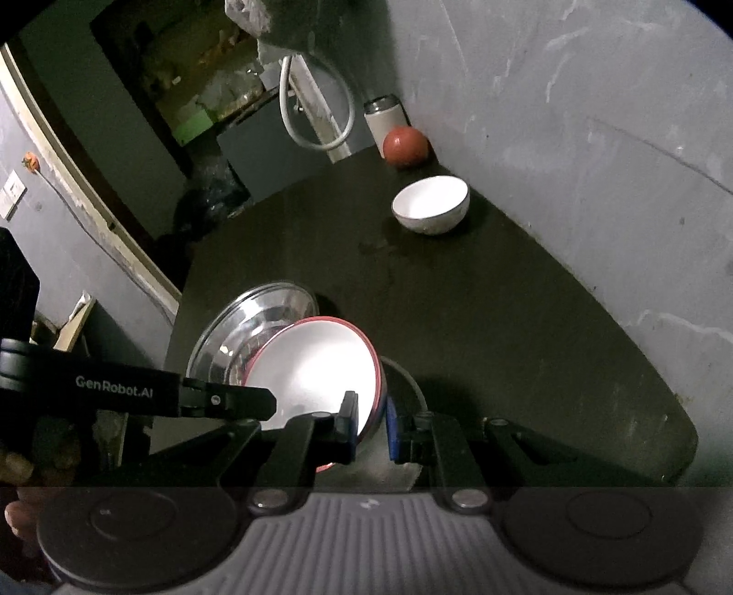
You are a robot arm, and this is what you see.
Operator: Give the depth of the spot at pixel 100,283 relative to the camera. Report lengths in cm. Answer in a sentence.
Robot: Measured from the camera, the spot at pixel 100,283 is 83.5 centimeters away.
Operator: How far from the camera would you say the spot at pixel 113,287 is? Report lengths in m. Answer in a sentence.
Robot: From the viewpoint of this photo, the spot at pixel 113,287 is 0.862 meters away.
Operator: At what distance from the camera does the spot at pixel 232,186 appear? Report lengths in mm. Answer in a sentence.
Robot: The camera sees the spot at pixel 232,186 at a depth of 1560 millimeters.
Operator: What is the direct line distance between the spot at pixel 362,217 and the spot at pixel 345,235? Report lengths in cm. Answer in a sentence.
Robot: The direct distance between the spot at pixel 362,217 and the spot at pixel 345,235 works out to 3.8 centimeters.
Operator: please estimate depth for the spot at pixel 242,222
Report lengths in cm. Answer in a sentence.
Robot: From the viewpoint of this photo, the spot at pixel 242,222 is 61.2 centimeters away.
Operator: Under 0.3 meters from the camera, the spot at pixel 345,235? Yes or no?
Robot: No
